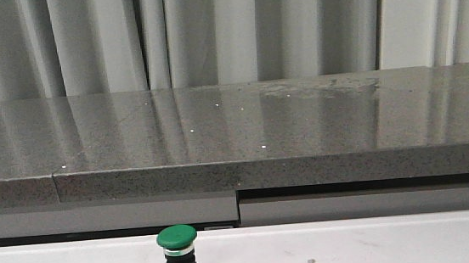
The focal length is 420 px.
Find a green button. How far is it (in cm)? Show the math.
Pixel: (175, 237)
Opposite edges: (157, 237), (195, 237)
Size in pixels = 195 - 157 = 38 px
Real size ≈ 3.6 cm
Distance from the camera = focal length · real size / size in pixels = 420 · 3.6 / 38 = 39.8 cm
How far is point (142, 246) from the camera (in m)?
0.541
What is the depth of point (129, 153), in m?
0.584
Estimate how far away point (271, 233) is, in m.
0.541
